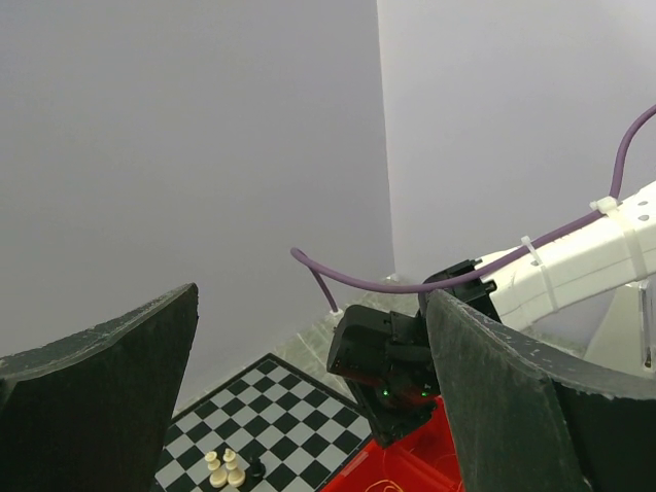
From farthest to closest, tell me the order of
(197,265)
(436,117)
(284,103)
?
1. (436,117)
2. (284,103)
3. (197,265)

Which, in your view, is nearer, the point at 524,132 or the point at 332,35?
the point at 524,132

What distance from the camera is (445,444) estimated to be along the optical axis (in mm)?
610

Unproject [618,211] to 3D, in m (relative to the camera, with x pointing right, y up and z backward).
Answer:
(0.242, 0.029, -0.333)

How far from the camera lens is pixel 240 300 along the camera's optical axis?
82.1 cm

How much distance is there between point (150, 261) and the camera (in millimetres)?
681

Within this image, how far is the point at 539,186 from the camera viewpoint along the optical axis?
2.546 feet

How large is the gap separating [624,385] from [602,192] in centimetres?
77.7

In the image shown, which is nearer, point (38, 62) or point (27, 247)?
point (38, 62)

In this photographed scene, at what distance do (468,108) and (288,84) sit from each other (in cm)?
36.7

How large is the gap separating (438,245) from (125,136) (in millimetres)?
728

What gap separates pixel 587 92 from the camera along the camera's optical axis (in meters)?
0.664

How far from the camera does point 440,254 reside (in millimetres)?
1017

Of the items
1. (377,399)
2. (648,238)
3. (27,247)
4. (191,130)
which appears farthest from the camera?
(191,130)

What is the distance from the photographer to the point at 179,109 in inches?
25.94

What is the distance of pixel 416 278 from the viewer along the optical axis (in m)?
1.108

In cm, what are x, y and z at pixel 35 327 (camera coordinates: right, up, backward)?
(-43.2, -12.1, -58.7)

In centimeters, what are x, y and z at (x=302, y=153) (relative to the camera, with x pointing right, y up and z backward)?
(-5.4, 19.3, -84.7)

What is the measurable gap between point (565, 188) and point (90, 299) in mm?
845

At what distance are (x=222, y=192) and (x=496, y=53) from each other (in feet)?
1.873

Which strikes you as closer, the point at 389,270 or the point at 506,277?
the point at 506,277

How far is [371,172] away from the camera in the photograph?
100.0 centimetres

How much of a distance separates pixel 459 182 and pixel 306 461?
643mm
